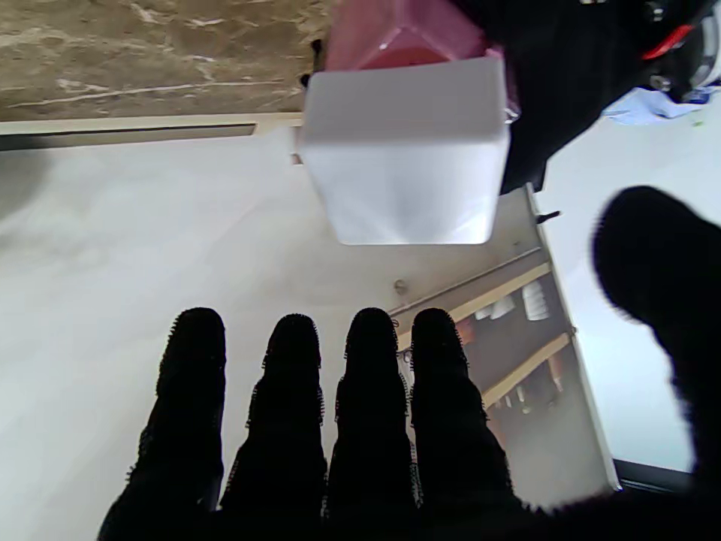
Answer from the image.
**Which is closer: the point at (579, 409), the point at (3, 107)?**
the point at (3, 107)

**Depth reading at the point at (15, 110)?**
around 43.4cm

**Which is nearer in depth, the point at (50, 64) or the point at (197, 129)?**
the point at (50, 64)

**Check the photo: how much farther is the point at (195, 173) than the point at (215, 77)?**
around 17.9cm

